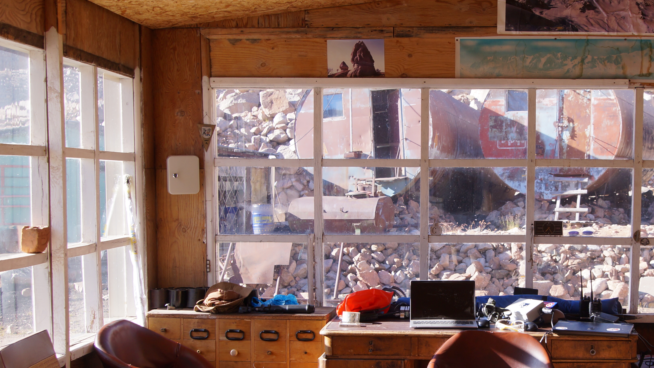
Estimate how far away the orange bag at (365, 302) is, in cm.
528.2
